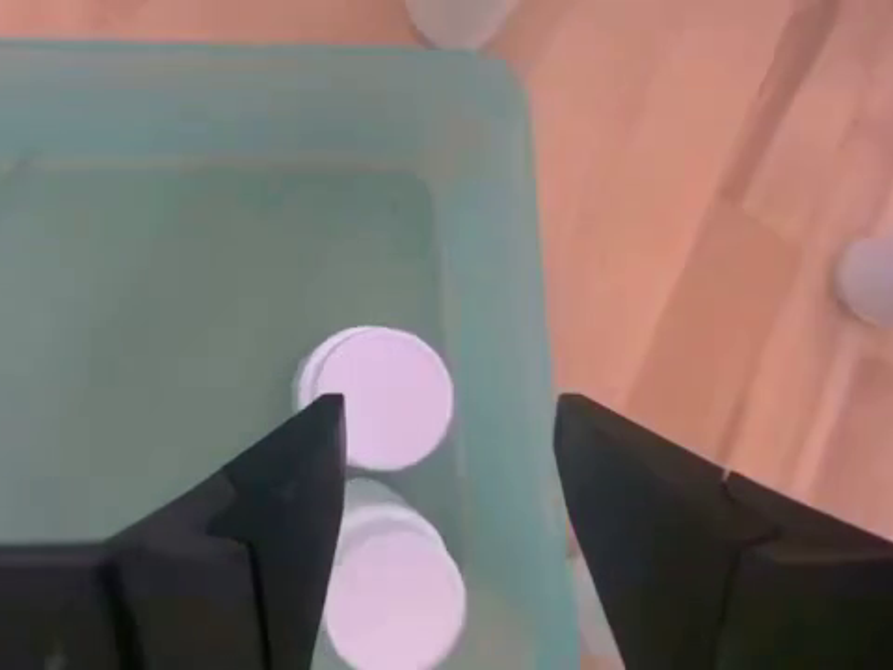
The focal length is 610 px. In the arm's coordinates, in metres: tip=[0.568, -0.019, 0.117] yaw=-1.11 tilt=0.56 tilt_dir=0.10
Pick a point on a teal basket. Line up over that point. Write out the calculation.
Teal basket: pixel (103, 220)
Spot straight below the gripper: (384, 438)
Offset right in the picture ≈ -0.087 m
Offset up in the picture ≈ 0.074 m
Picture right, in the arm's axes = (cos(yaw), sin(yaw)) = (cos(-1.11), sin(-1.11)) = (0.445, -0.896)
Picture up, in the arm's axes = (-sin(yaw), cos(yaw)) = (0.896, 0.445)
Move = offset right · picture right + offset up · picture up = -0.087 · (0.445, -0.896) + 0.074 · (0.896, 0.445) = (0.028, 0.111) m
Target = tip + move = (0.568, -0.019) + (0.028, 0.111) = (0.596, 0.092) m
Length of the move = √(0.028² + 0.111²) = 0.114 m
Lined up before the move (within 0.02 m)? 0.114 ≥ 0.02, so no
